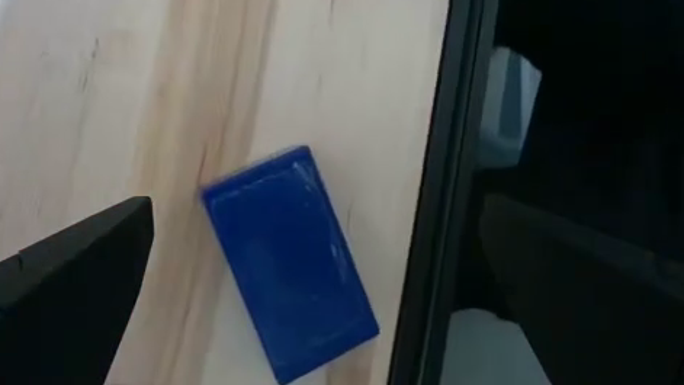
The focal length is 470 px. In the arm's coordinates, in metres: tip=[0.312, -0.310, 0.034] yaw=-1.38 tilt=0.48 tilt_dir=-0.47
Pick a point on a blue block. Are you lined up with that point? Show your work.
Blue block: pixel (267, 205)
Spot straight below the gripper: (283, 199)
Gap right in the image ~ -0.004 m
Gap up in the image ~ -0.001 m
Image right, in the arm's axes = (cos(yaw), sin(yaw)) = (cos(-1.38), sin(-1.38)) = (0.190, -0.982)
Image up, in the arm's axes = (-sin(yaw), cos(yaw)) = (0.982, 0.190)
Move = gap right * image right + gap up * image up = -0.004 * (0.190, -0.982) + (-0.001) * (0.982, 0.190) = (-0.002, 0.004) m
Goal = tip + move = (0.312, -0.310) + (-0.002, 0.004) = (0.310, -0.306) m
Length of the move = sqrt((-0.002)**2 + 0.004**2) = 0.004 m
Lined up (within 0.02 m)? 0.004 < 0.02, so yes
